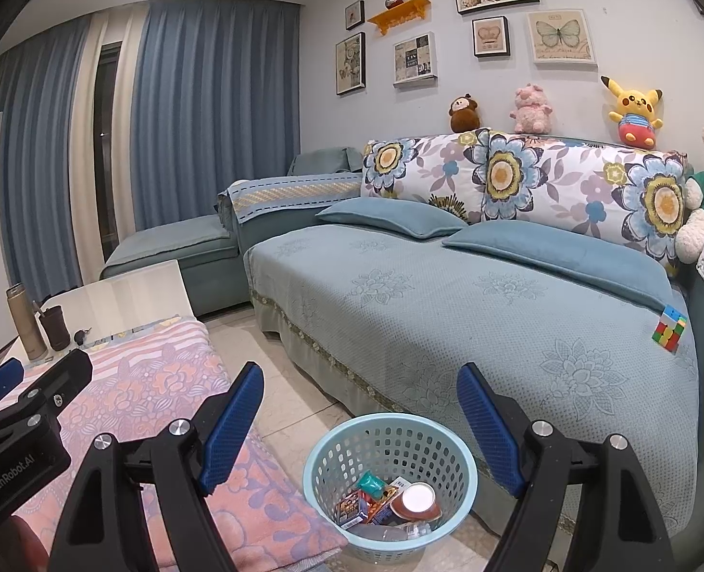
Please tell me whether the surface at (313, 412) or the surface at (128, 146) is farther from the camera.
The surface at (128, 146)
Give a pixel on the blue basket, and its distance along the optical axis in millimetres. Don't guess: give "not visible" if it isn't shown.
(344, 442), 483 mm
